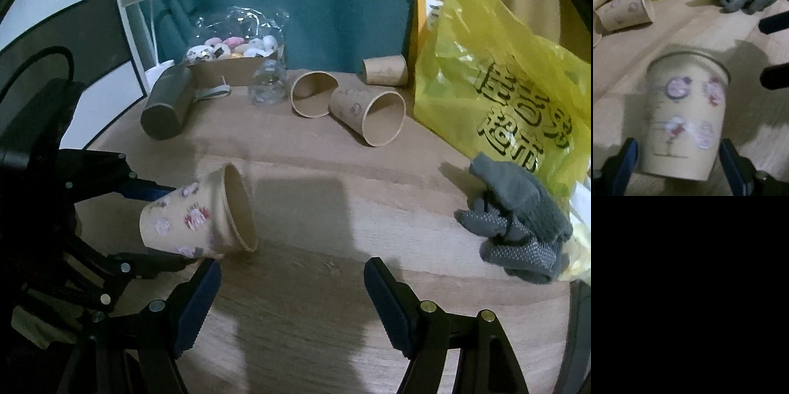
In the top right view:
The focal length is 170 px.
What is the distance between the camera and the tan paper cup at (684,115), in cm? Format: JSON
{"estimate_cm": 9.9}
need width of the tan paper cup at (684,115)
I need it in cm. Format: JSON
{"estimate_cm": 5.5}
